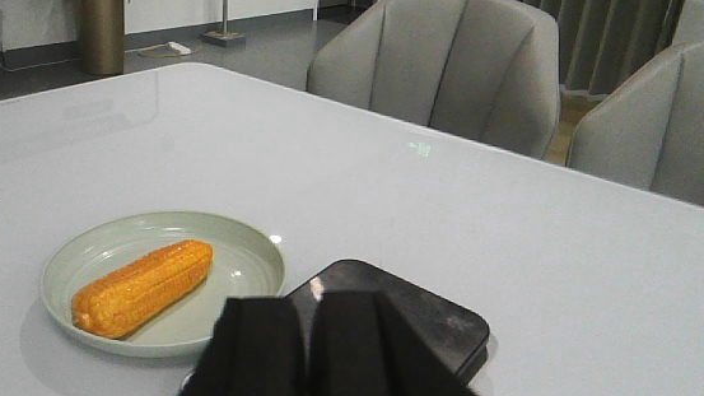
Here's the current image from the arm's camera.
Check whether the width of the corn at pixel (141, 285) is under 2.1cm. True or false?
false
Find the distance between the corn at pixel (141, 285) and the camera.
I'd estimate 47.1cm.
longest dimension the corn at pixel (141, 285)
12.3cm, roughly.
